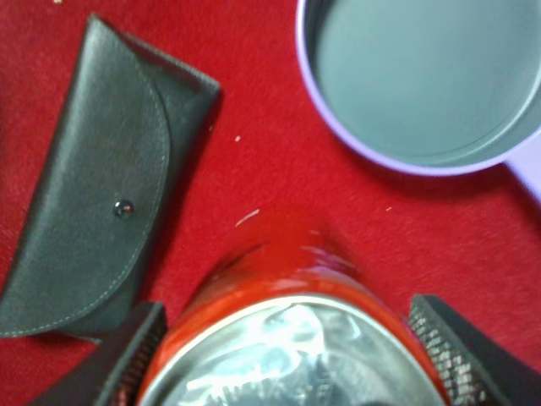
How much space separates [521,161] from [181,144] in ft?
0.578

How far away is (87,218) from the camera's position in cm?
26.8

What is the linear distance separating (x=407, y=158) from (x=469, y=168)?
0.123 ft

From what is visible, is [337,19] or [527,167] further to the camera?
[337,19]

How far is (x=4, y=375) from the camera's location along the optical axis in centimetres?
31.2

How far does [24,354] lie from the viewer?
31.1cm

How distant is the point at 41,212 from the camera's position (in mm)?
263

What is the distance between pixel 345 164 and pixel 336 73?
2.03 inches

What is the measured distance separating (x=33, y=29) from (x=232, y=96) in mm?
119

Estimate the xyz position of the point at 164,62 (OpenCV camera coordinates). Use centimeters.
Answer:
(-5.9, -7.8, 28.3)

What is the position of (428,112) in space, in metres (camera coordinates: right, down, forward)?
(0.088, -0.052, 0.293)

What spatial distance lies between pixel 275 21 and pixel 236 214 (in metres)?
0.111

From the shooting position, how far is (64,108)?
26.0cm

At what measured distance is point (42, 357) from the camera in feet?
1.021

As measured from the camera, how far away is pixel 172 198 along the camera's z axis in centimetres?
29.6

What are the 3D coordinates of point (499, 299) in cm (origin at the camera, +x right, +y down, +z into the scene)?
(13.3, 5.6, 30.4)

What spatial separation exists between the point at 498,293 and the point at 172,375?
26.6 centimetres

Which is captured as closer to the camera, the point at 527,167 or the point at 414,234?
the point at 527,167

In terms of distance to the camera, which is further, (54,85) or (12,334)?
(54,85)

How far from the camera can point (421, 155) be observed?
0.294 metres

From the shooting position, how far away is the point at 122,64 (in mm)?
259
